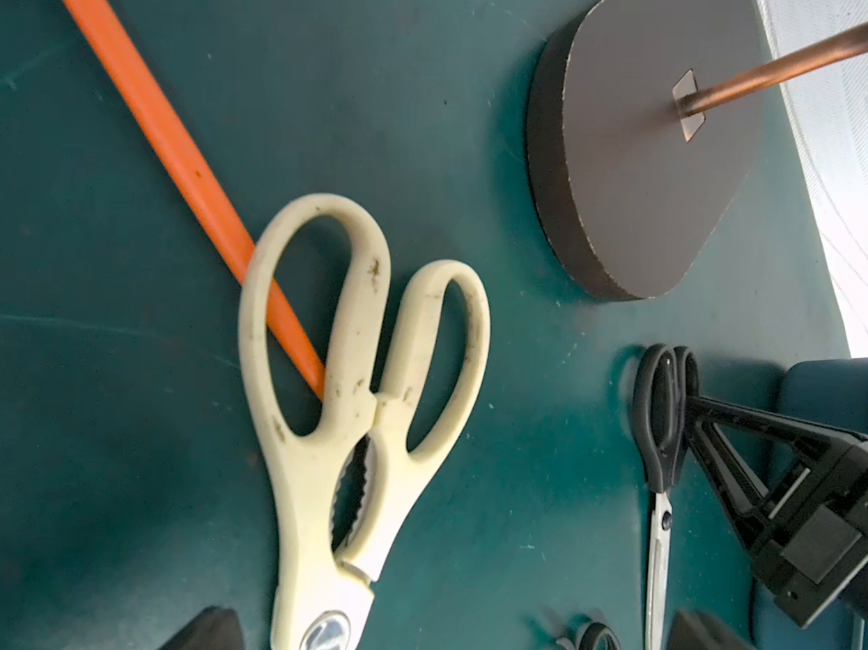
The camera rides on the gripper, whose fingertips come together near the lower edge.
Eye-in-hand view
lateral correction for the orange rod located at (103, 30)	Left
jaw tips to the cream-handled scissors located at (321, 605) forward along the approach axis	2.3 cm
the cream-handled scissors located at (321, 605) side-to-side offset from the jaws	Left 3.6 cm
